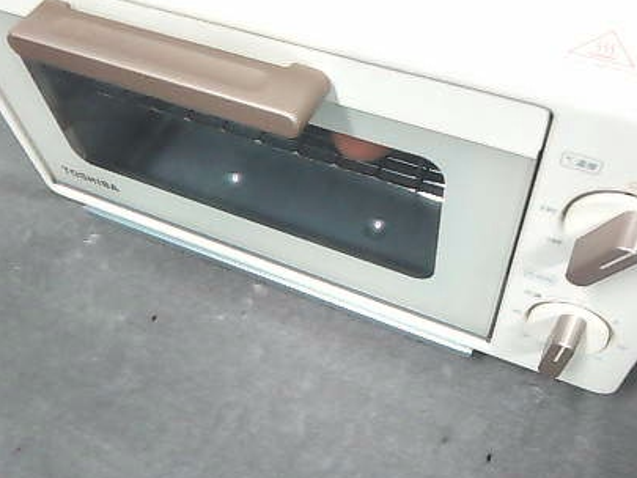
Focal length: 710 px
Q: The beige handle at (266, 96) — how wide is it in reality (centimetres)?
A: Probably around 2.4 centimetres.
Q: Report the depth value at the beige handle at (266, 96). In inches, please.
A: Maybe 10.1 inches.
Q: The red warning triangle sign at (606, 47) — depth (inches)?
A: 9.0 inches or so.
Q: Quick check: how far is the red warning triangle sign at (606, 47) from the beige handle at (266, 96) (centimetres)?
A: About 11.4 centimetres apart.
